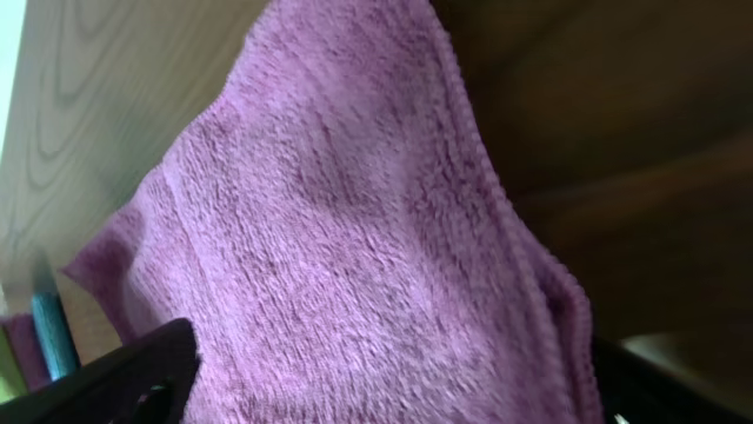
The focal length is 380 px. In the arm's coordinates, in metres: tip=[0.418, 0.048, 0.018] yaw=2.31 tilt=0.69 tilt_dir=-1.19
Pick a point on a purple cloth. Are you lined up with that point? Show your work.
Purple cloth: at (318, 230)
Spot straight below the gripper: (419, 316)
Gap right in the image ≈ -0.041 m
Gap up in the image ≈ 0.020 m
Image right, in the arm's axes = (cos(yaw), sin(yaw)) = (cos(2.31), sin(2.31)) = (-0.674, 0.739)
Image up, in the arm's axes = (-sin(yaw), cos(yaw)) = (-0.739, -0.674)
Move = gap right × image right + gap up × image up = -0.041 × (-0.674, 0.739) + 0.020 × (-0.739, -0.674) = (0.013, -0.044) m
New position = tip + move = (0.418, 0.048) + (0.013, -0.044) = (0.431, 0.004) m
Distance to move = √(0.013² + (-0.044)²) = 0.046 m
Lined up (within 0.02 m)? 0.046 ≥ 0.02, so no
